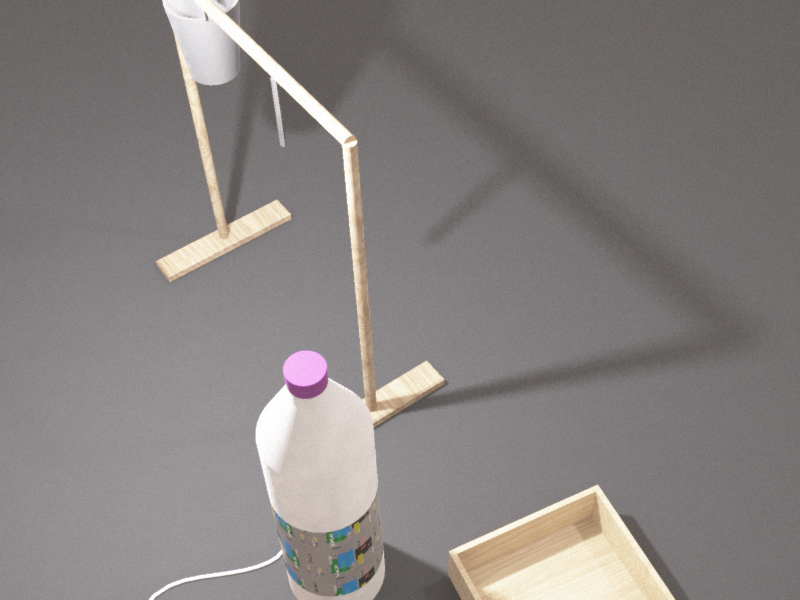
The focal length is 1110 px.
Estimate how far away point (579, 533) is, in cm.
102.0
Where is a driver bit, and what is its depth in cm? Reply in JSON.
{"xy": [278, 112], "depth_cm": 92.3}
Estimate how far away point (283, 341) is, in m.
1.176
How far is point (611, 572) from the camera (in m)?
0.995
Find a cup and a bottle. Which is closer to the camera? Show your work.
Cup: at (205, 40), depth: about 98.3 cm
Bottle: at (323, 484), depth: about 80.5 cm
Compare the depths: 80.5 < 98.3
Closer: bottle
